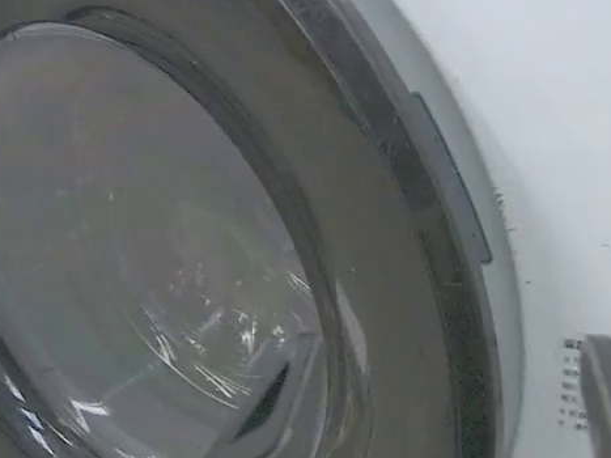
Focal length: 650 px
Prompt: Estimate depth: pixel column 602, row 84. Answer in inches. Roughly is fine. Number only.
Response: 9

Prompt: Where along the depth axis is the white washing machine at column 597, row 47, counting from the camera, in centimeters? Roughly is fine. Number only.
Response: 22

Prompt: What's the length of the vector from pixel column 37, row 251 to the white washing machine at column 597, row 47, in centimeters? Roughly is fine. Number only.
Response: 40

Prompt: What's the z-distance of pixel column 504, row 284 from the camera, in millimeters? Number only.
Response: 243

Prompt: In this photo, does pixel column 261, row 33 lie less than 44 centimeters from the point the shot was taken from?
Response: Yes.

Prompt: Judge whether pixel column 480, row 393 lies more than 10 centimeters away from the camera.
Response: Yes.

